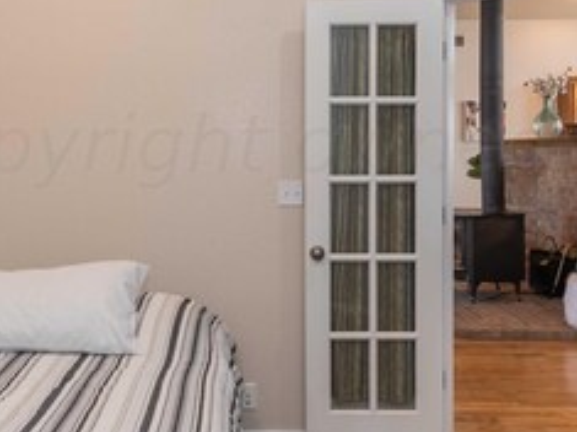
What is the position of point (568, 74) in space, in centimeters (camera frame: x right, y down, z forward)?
(329, -173, 815)

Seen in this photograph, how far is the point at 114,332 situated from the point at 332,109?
4.31 ft

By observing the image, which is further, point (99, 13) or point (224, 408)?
point (99, 13)

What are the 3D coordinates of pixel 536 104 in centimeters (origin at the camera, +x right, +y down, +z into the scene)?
(295, -140, 828)

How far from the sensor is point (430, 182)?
292 centimetres

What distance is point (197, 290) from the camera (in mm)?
2988

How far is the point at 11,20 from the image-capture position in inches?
108

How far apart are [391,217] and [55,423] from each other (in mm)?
1714

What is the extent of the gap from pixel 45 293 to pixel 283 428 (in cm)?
134

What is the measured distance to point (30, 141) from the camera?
2826 millimetres

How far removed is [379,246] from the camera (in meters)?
2.98

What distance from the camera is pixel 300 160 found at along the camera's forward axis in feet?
9.69

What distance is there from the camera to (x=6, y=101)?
2789 mm

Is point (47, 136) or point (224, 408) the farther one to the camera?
point (47, 136)

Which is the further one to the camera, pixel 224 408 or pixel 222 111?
pixel 222 111

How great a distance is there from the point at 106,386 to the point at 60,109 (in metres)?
1.37

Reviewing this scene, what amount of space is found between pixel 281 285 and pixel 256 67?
983mm

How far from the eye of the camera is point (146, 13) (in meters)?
2.81

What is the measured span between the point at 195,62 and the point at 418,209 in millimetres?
1165

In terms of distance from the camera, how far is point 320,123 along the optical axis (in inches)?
112

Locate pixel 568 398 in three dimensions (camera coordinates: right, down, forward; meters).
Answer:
(1.52, 0.98, 3.97)
